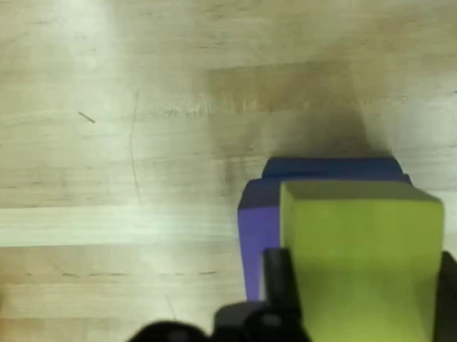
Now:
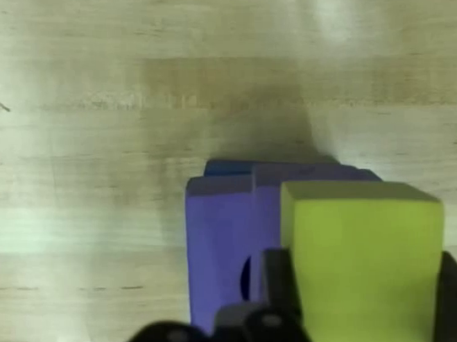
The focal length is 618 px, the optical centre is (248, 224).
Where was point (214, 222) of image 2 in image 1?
[260, 232]
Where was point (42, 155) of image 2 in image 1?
[124, 159]
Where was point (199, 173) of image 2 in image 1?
[260, 170]
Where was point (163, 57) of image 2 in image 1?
[224, 67]
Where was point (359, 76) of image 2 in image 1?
[410, 73]
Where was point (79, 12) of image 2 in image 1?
[149, 31]
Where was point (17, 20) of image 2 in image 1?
[96, 42]
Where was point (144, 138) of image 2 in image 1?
[211, 141]
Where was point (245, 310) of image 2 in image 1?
on the gripper
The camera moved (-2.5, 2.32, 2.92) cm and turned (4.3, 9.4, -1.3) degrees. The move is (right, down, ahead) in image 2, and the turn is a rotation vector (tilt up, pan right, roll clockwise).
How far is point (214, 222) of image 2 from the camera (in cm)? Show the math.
Match in image 1: (260, 232)
Lens distortion: small
With the camera's turn undone = (260, 232) rotated by (-4.3, -9.4, 1.3) degrees = (157, 278)
Disparity in x = 157 - 214 = -57 px
Pixels from centre = 157 - 248 = -91 px
Depth = (focal length * move right - pixels from centre * move ahead) / disparity = (618 * (-2.5) - (-91) * 2.92) / (-57) = (-1545 - (-265.72)) / (-57) = -1279.28 / (-57) = 22.4 cm
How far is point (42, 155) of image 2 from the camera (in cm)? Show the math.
Match in image 1: (124, 159)
Lens distortion: small
With the camera's turn undone = (124, 159) rotated by (-4.3, -9.4, 1.3) degrees = (16, 200)
Disparity in y = 200 - 155 = 45 px
Pixels from centre = 200 - 224 = -24 px
Depth = (focal length * move down - pixels from centre * move ahead) / disparity = (618 * 2.32 - (-24) * 2.92) / 45 = (1433.76 - (-70.08)) / 45 = 1503.84 / 45 = 33.4 cm
